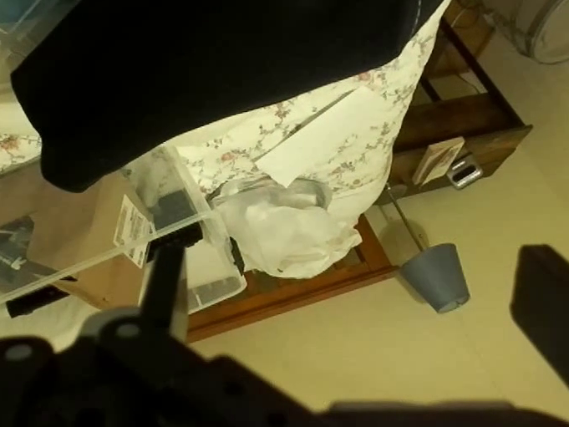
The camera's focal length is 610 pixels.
Depth to the surface at (222, 114), please. In inches, please. Roughly is fine. Leave out the unit.
18

Depth to the surface at (454, 303), please. In inches, please. Roughly is fine. Leave out the unit.
86

Depth to the surface at (15, 346), please. In inches, please. Roughly is fine. Leave out the unit.
4

Depth to the surface at (35, 120), please. In inches, please. Roughly is fine. Leave out the unit.
21

Depth to the surface at (45, 249), please. In inches, please. Roughly is fine. Leave out the unit.
39

Depth to the surface at (551, 274), please. In inches, please. Roughly is fine. Leave out the unit.
6

the surface at (218, 44) further than 10 inches from cam
Write 1 for yes and 0 for no.
1

Taking depth into account, what's the distance between the surface at (454, 303) and the surface at (218, 44), in inches? Roughly is fine. Leave out the unit.
76

